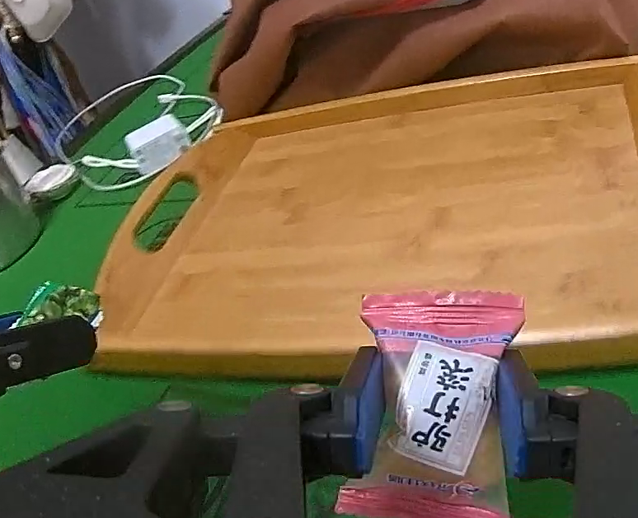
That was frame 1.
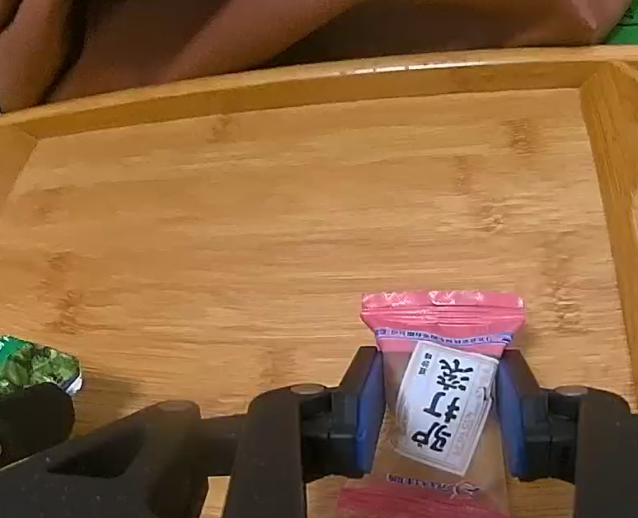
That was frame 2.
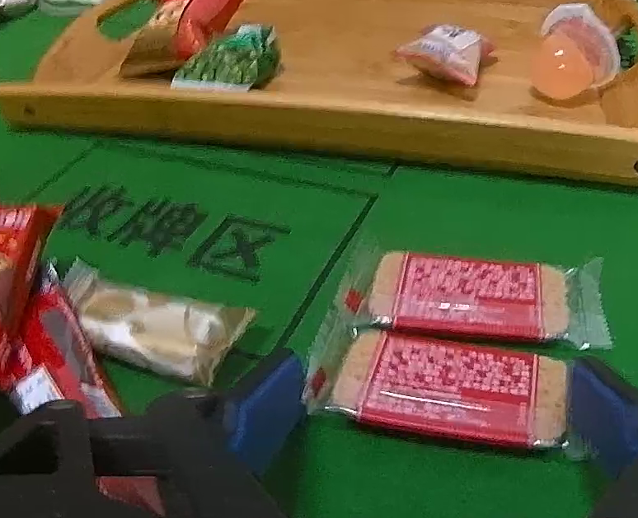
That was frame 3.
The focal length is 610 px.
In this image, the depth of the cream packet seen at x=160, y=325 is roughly 0.182 m.
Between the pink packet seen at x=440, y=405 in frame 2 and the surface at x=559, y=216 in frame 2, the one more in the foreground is the pink packet seen at x=440, y=405 in frame 2.
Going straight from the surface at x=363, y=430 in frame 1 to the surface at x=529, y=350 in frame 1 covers 0.148 m.
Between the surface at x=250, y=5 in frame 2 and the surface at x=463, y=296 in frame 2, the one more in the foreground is the surface at x=463, y=296 in frame 2.
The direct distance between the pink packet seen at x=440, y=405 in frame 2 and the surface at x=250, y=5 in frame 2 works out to 0.204 m.
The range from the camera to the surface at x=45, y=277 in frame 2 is 0.260 m.
